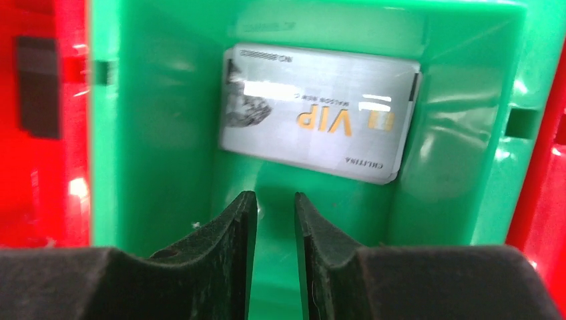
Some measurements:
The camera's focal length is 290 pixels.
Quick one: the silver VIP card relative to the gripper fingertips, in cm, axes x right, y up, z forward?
(2.0, 4.1, -1.4)
